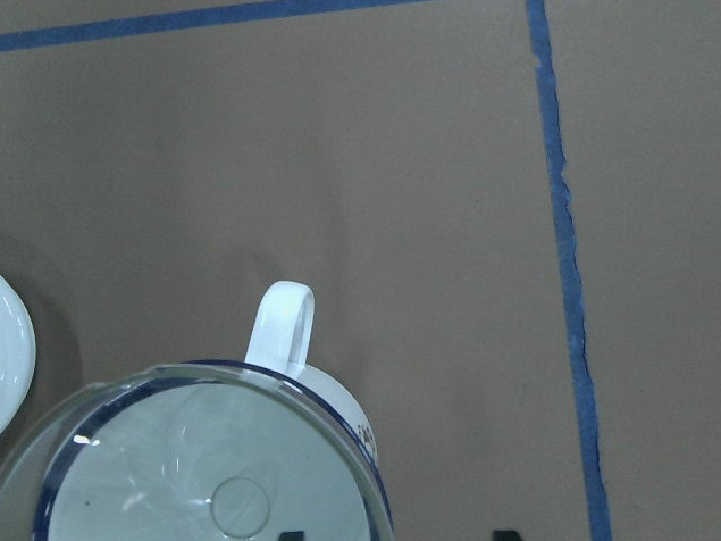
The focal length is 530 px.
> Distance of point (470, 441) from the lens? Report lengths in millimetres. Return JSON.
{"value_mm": 251}
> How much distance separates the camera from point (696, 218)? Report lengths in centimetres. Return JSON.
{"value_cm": 25.5}
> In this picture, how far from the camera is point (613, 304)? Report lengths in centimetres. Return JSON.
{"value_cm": 25.3}
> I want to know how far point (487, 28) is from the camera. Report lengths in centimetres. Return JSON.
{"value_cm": 26.9}
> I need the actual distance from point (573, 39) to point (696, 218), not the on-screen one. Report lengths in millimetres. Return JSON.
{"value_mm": 107}
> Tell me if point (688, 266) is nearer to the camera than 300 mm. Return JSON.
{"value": true}
